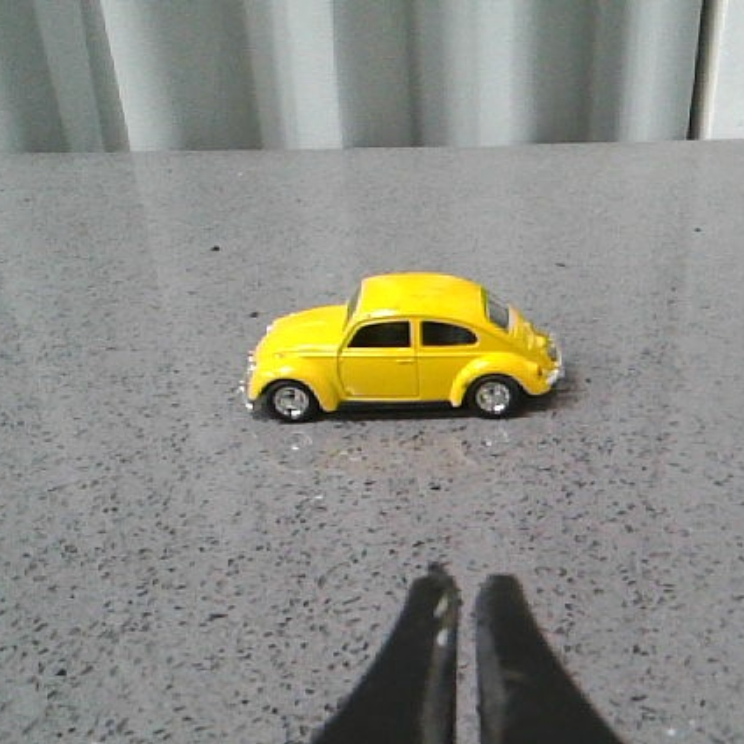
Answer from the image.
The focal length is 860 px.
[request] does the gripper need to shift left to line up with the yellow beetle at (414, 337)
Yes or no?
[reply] yes
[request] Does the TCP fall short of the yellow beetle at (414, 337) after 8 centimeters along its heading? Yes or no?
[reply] yes
